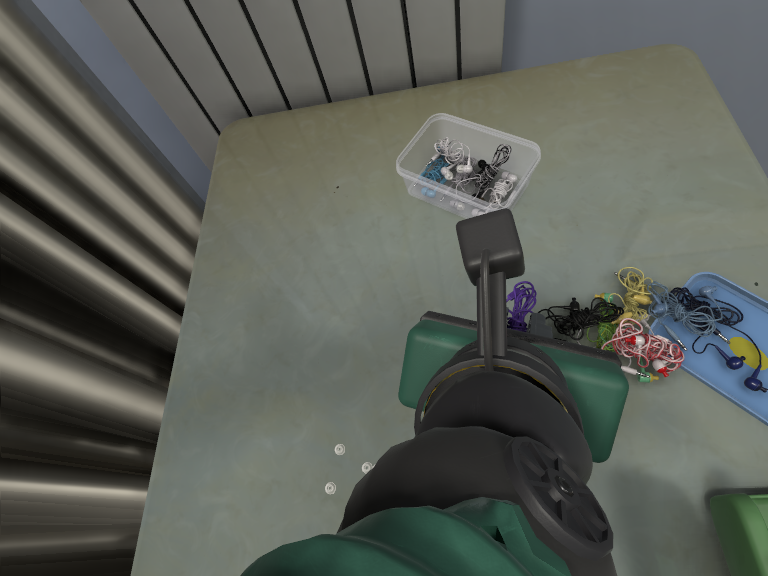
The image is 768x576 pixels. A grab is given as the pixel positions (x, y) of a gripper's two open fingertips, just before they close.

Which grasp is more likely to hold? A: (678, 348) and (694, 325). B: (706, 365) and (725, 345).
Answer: B

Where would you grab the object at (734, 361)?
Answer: [[707, 365], [724, 342]]

